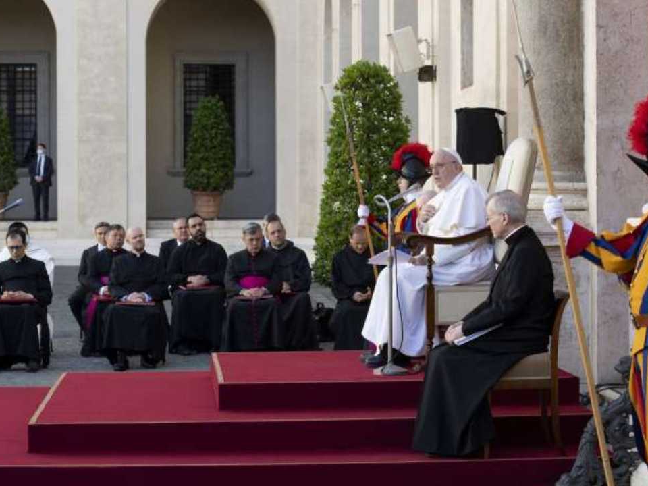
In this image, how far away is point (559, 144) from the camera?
9.04m

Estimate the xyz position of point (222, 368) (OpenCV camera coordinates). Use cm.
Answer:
(-59, 72, 817)

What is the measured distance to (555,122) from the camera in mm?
9043

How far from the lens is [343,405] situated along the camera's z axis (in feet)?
24.6

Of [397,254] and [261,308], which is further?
[261,308]

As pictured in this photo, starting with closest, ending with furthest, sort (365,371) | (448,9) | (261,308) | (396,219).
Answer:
(365,371) → (396,219) → (261,308) → (448,9)

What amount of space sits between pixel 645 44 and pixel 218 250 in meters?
5.34

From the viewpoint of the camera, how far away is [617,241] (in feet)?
17.8

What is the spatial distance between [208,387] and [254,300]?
10.8 ft

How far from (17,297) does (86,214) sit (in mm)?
12901

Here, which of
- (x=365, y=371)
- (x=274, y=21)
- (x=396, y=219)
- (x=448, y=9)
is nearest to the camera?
(x=365, y=371)

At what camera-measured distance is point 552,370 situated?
6884 mm

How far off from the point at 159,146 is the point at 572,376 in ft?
66.6

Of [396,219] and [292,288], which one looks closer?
[396,219]

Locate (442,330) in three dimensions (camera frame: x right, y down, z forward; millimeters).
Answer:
(657, 485, 7842)

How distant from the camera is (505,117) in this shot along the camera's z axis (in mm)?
10411

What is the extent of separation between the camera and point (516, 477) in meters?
6.85

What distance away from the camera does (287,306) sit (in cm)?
1177

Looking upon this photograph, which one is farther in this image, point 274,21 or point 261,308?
point 274,21

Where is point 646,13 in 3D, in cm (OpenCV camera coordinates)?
(194, -138, 848)

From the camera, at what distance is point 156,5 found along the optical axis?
951 inches

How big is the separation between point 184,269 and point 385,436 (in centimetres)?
586

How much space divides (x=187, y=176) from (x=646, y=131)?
815 inches
